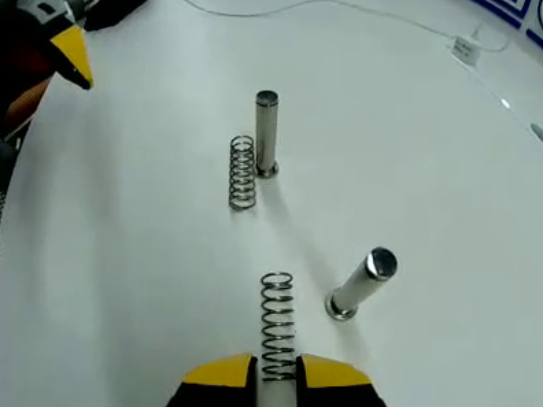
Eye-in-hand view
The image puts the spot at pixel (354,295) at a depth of 4.1 inches.
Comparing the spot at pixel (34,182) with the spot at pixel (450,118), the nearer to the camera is the spot at pixel (34,182).
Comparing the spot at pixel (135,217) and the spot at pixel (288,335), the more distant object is the spot at pixel (135,217).
